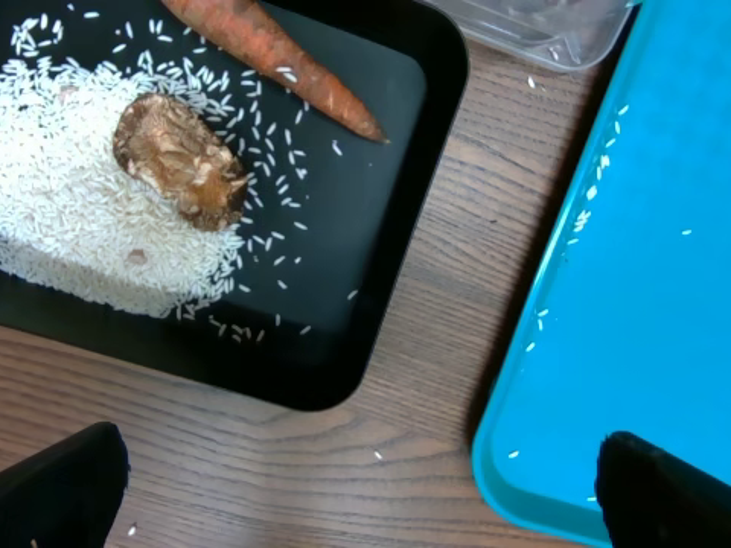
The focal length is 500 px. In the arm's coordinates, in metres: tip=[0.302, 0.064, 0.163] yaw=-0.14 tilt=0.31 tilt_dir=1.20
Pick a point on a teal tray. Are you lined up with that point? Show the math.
Teal tray: pixel (678, 344)
Going straight down, the gripper lands at: (337, 291)
Gap right in the image ≈ 0.195 m
Gap up in the image ≈ -0.031 m
Image right, in the arm's axes = (cos(yaw), sin(yaw)) = (cos(-0.14), sin(-0.14)) = (0.990, -0.140)
Image up, in the arm's axes = (-sin(yaw), cos(yaw)) = (0.140, 0.990)
Move = gap right × image right + gap up × image up = 0.195 × (0.990, -0.140) + (-0.031) × (0.140, 0.990) = (0.189, -0.058) m
Target = tip + move = (0.302, 0.064) + (0.189, -0.058) = (0.491, 0.006) m
Distance to move = √(0.189² + (-0.058)²) = 0.198 m
Lined up (within 0.02 m)? 0.198 ≥ 0.02, so no
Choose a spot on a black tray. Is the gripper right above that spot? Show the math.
Black tray: pixel (387, 43)
Going straight down, the gripper lands at: (337, 291)
Gap right in the image ≈ 0.023 m
Gap up in the image ≈ 0.123 m
Image right, in the arm's axes = (cos(yaw), sin(yaw)) = (cos(-0.14), sin(-0.14)) = (0.990, -0.140)
Image up, in the arm's axes = (-sin(yaw), cos(yaw)) = (0.140, 0.990)
Move = gap right × image right + gap up × image up = 0.023 × (0.990, -0.140) + 0.123 × (0.140, 0.990) = (0.040, 0.119) m
Target = tip + move = (0.302, 0.064) + (0.040, 0.119) = (0.342, 0.183) m
Distance to move = √(0.040² + 0.119²) = 0.126 m
Lined up (within 0.02 m)? 0.126 ≥ 0.02, so no
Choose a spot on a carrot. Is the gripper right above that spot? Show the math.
Carrot: pixel (235, 23)
Going straight down, the gripper lands at: (337, 291)
Gap right in the image ≈ -0.047 m
Gap up in the image ≈ 0.124 m
Image right, in the arm's axes = (cos(yaw), sin(yaw)) = (cos(-0.14), sin(-0.14)) = (0.990, -0.140)
Image up, in the arm's axes = (-sin(yaw), cos(yaw)) = (0.140, 0.990)
Move = gap right × image right + gap up × image up = -0.047 × (0.990, -0.140) + 0.124 × (0.140, 0.990) = (-0.029, 0.129) m
Target = tip + move = (0.302, 0.064) + (-0.029, 0.129) = (0.273, 0.193) m
Distance to move = √((-0.029)² + 0.129²) = 0.132 m
Lined up (within 0.02 m)? 0.132 ≥ 0.02, so no
